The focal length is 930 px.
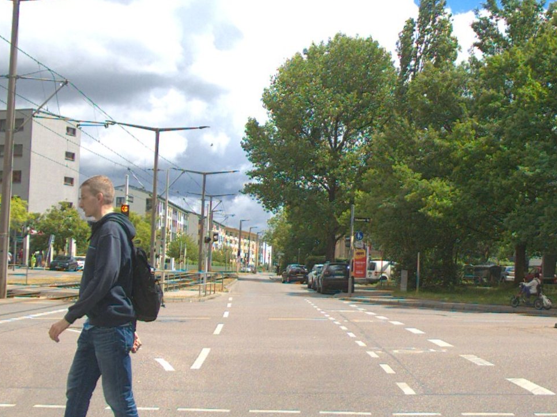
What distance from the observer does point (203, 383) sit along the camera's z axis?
1081 centimetres

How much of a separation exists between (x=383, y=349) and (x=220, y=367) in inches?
159

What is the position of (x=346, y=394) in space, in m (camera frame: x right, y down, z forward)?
(0.74, 1.94, 10.09)

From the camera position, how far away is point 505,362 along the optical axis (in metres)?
13.5

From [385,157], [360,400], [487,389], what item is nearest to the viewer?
[360,400]

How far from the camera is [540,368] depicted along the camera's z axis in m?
12.6

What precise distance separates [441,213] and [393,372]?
29.5 meters

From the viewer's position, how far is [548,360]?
13.8 meters

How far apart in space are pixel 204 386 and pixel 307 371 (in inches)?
77.0

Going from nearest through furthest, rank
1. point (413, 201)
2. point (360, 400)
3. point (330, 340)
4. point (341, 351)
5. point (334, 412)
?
point (334, 412)
point (360, 400)
point (341, 351)
point (330, 340)
point (413, 201)

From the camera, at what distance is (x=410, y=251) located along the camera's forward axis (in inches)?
1851

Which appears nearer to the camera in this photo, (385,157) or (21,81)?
(21,81)

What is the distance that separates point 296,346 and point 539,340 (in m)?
5.07

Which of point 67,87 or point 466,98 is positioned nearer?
point 67,87

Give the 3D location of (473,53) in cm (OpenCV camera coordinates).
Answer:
(1108, -841, 5250)

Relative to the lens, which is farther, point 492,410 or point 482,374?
point 482,374

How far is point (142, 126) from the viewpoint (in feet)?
202

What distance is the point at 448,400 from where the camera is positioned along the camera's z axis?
31.7ft

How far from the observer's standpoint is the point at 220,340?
54.6ft

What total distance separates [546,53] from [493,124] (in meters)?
8.20

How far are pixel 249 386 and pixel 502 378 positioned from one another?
3.21 meters

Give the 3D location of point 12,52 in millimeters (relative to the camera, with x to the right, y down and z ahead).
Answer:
(-8714, -4891, 31458)

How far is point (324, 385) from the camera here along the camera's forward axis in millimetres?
10860
